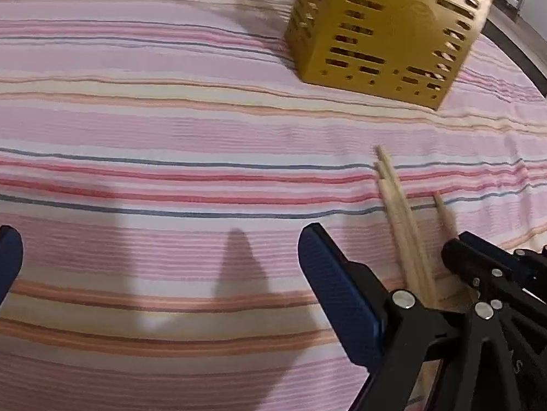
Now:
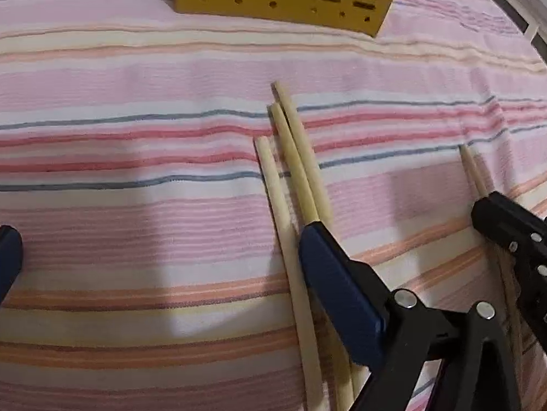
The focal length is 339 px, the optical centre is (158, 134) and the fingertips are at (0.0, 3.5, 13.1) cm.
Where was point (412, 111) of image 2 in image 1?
[466, 171]
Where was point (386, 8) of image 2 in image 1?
[447, 89]
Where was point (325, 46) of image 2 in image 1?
[409, 119]
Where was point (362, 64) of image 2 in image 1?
[434, 134]
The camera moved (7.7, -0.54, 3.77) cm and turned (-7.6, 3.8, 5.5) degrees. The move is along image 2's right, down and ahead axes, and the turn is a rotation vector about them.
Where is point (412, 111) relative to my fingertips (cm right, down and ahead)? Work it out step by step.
In image 1: (466, 171)
Lens distortion: too large to triangulate
Depth ≈ 15.2 cm
Right of the camera ≈ 14.4 cm
Down from the camera ≈ -1.3 cm
From the fingertips = (right, down, depth) - fingertips = (14.4, -1.3, 15.2) - (0.0, 3.5, 13.1) = (14.4, -4.8, 2.1) cm
Would closing now pinch that exact spot? no
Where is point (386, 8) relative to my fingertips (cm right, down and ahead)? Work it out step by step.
In image 1: (447, 89)
Lens distortion: too large to triangulate
Depth ≈ 18.4 cm
Right of the camera ≈ 15.8 cm
Down from the camera ≈ -8.7 cm
From the fingertips = (right, down, depth) - fingertips = (15.8, -8.7, 18.4) - (0.0, 3.5, 13.1) = (15.8, -12.2, 5.3) cm
Would closing now pinch that exact spot? no
